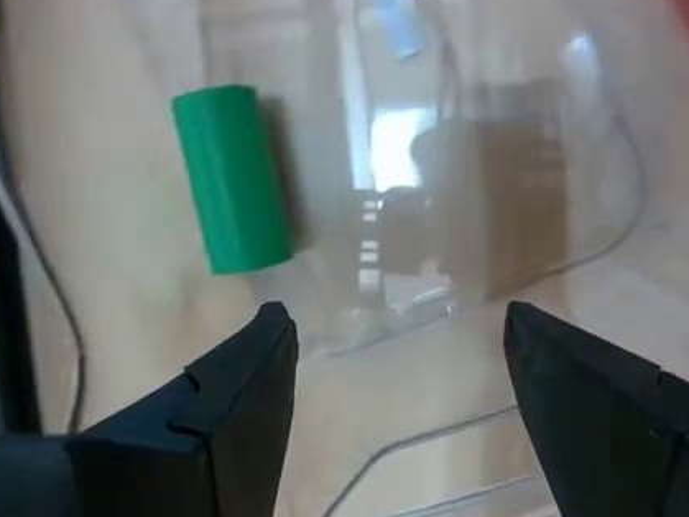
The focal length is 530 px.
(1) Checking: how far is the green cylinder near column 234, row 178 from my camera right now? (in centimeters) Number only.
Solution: 17.4
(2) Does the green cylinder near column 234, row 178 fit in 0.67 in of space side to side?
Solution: no
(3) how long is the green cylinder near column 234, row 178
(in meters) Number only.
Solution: 0.062
